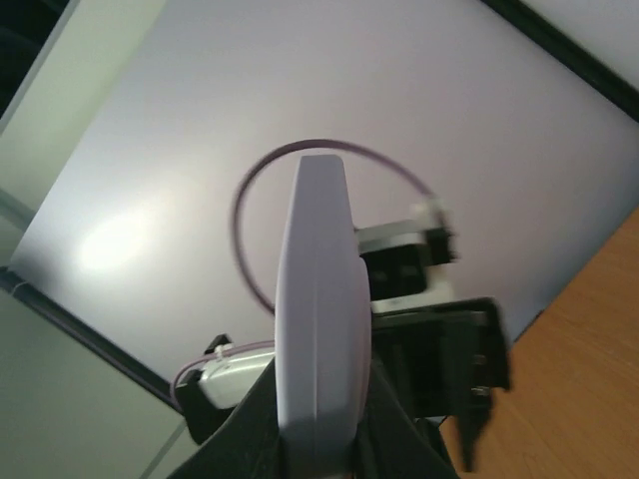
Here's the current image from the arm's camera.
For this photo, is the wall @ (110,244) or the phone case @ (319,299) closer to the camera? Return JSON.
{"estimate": "phone case"}
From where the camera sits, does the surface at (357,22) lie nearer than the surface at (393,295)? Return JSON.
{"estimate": false}
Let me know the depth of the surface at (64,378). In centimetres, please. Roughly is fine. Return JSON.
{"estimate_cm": 90}
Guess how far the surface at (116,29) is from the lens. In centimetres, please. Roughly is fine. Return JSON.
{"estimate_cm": 83}
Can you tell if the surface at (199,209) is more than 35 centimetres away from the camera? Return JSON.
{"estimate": true}
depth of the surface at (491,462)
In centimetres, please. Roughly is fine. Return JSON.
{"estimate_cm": 59}
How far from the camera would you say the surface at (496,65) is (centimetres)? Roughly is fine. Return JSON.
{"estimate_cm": 73}
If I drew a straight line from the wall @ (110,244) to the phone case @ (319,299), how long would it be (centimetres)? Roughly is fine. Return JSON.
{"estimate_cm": 88}
